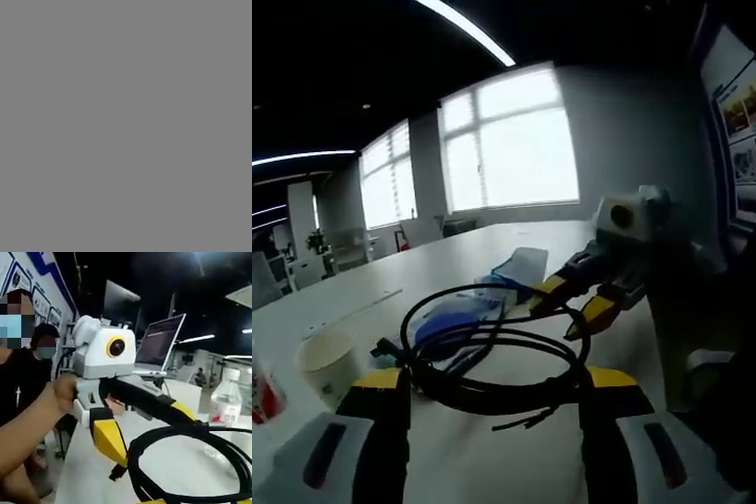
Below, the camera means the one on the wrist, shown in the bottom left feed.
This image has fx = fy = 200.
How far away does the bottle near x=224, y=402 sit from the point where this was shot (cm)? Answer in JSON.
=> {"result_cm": 32.1}
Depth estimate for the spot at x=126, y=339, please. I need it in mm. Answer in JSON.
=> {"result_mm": 261}
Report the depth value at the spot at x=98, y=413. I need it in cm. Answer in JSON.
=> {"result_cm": 20.1}
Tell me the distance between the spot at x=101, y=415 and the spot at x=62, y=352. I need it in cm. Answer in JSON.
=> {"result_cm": 524.0}
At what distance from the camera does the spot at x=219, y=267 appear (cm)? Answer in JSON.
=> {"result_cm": 263.8}
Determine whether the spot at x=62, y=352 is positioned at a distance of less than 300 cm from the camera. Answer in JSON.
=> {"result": false}
